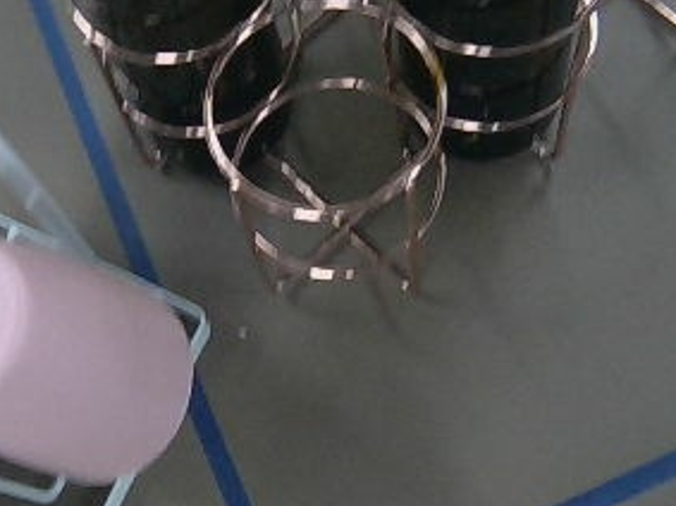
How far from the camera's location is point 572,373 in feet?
1.57

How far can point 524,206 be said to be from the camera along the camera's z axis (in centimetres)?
50.8

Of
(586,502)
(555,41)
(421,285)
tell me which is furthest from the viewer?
(421,285)

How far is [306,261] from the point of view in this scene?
505 millimetres

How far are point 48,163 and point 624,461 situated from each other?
0.974 ft

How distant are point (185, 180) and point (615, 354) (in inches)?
8.23

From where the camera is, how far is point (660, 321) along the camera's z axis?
0.48m

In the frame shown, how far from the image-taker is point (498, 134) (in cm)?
48.8

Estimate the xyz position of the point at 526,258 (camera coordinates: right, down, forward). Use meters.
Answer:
(0.083, 0.003, 0.499)

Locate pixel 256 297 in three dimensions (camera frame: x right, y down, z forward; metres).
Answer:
(-0.037, 0.020, 0.501)

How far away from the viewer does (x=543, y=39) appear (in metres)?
0.42

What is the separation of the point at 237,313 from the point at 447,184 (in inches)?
4.43

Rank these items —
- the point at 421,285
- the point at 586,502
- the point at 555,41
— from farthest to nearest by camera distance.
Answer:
the point at 421,285
the point at 586,502
the point at 555,41

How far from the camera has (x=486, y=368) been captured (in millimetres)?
482

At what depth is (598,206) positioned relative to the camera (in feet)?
1.66

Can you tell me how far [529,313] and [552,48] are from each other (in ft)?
0.39

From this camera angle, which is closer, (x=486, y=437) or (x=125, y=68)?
(x=125, y=68)

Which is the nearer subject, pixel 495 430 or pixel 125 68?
pixel 125 68

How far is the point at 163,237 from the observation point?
515 millimetres

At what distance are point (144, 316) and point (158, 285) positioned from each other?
11.2cm

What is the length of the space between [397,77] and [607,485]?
19.2 cm

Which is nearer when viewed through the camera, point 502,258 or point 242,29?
point 242,29

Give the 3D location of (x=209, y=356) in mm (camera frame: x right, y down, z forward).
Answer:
(-58, 46, 493)
